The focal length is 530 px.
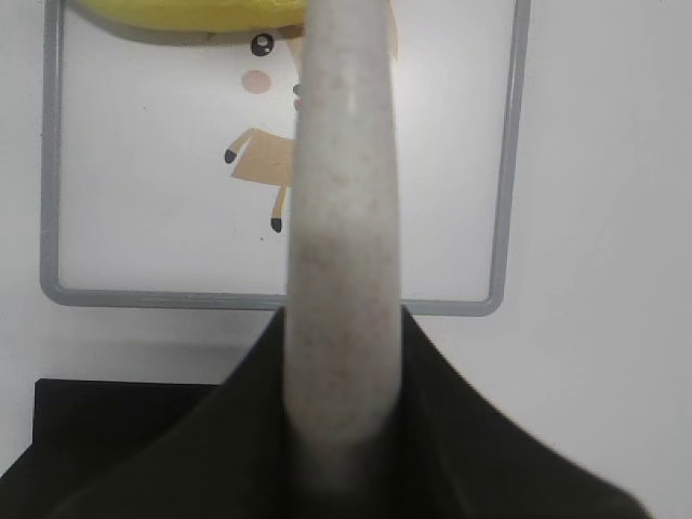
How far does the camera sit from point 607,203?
278 millimetres

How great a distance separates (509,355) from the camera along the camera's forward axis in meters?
0.28

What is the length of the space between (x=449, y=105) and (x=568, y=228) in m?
0.09

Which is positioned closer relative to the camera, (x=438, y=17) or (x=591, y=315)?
(x=438, y=17)

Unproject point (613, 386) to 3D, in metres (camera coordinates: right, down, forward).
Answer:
(0.143, 0.079, 0.289)

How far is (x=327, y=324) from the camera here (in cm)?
8.4

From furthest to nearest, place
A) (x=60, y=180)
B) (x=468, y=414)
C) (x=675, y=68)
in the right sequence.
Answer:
1. (x=675, y=68)
2. (x=60, y=180)
3. (x=468, y=414)

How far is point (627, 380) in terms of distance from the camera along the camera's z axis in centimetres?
28.9

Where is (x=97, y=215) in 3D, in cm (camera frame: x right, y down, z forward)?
(-11.6, -1.1, 24.7)

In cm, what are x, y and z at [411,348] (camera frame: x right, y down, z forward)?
(1.2, 2.0, 9.9)

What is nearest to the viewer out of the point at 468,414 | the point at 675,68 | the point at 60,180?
the point at 468,414

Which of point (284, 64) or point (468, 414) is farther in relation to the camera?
point (284, 64)

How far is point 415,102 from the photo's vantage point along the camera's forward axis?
25.9 centimetres

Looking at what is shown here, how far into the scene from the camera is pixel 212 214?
25.2 cm

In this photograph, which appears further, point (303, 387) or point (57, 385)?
point (57, 385)

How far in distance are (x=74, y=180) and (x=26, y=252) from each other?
0.135 ft

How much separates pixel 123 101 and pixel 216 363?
0.13m

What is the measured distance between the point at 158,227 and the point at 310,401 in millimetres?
187

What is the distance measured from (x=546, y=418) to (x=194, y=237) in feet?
0.68

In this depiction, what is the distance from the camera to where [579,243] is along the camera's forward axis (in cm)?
27.9

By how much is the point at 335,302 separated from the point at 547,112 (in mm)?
225

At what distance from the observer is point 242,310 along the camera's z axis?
0.864ft

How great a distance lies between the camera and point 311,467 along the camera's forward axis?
0.09m
